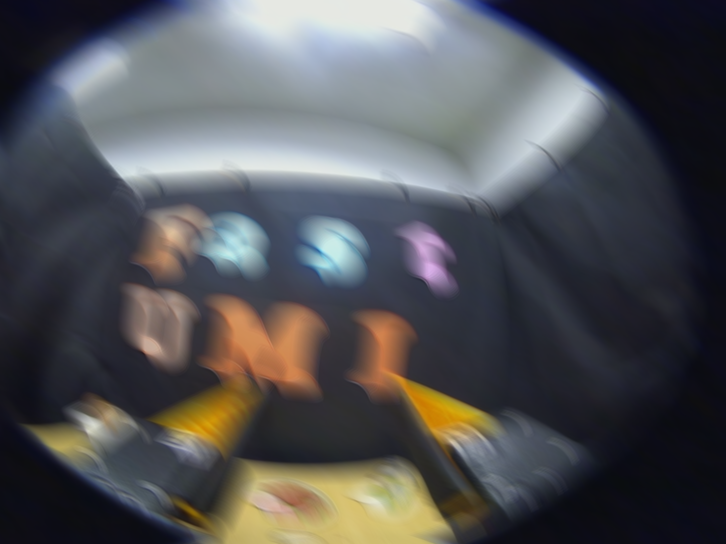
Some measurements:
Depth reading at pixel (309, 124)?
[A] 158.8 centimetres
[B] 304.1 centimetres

[A] 158.8 centimetres

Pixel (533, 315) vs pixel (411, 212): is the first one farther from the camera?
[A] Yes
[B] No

[B] No

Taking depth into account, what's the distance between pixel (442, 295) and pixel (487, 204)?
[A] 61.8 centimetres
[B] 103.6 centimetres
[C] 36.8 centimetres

[A] 61.8 centimetres

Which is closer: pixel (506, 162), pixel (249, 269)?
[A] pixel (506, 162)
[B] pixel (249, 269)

[B] pixel (249, 269)

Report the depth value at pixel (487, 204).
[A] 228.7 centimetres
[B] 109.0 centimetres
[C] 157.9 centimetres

[B] 109.0 centimetres

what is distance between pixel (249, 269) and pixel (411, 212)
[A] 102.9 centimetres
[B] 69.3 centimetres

[B] 69.3 centimetres

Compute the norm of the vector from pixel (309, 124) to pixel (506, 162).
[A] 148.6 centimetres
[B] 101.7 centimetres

[A] 148.6 centimetres

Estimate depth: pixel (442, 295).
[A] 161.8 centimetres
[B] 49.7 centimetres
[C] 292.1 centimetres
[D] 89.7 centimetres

[D] 89.7 centimetres

